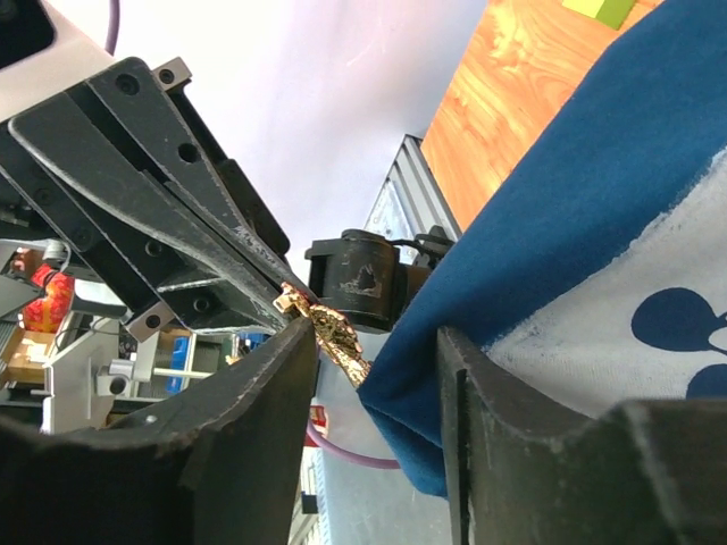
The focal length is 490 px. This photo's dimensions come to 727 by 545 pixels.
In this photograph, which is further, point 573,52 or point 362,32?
point 362,32

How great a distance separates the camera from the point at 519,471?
1.87 inches

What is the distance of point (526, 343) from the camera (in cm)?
14.6

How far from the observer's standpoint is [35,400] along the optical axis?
162.34 inches

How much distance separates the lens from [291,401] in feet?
0.390

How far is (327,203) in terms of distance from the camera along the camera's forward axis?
0.770m

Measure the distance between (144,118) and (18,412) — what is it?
490.7 cm

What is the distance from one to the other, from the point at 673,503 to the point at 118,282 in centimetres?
21.5

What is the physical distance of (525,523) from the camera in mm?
57

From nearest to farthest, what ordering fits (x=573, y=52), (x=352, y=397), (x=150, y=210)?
1. (x=150, y=210)
2. (x=573, y=52)
3. (x=352, y=397)

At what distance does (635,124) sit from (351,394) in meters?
0.634

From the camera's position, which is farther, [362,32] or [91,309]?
[362,32]

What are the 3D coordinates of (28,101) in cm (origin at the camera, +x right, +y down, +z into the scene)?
(-12.2, -6.3, 18.5)

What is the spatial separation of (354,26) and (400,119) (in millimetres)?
141

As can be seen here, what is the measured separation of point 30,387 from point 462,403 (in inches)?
193.36

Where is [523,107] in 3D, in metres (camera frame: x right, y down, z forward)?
(0.151, -0.157, 0.451)

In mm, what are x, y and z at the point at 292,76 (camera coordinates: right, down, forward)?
(-91, -253, 633)

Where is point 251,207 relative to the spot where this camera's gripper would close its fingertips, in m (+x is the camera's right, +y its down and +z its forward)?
(-0.053, -0.046, 0.071)

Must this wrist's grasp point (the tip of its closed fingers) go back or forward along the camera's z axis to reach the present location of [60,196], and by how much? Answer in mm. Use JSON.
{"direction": "forward", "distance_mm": 35}

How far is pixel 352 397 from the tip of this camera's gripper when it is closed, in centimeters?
59.5

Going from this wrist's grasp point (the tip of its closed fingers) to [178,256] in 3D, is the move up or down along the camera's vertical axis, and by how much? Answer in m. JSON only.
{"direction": "up", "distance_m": 0.024}

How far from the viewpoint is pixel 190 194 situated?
0.566 ft

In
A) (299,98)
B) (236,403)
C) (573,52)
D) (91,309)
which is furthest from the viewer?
(299,98)

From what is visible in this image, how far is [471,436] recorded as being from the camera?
7.8 centimetres

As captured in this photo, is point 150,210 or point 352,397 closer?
point 150,210

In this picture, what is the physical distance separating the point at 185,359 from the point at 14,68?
14.939 feet

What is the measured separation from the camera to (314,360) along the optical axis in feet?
0.491
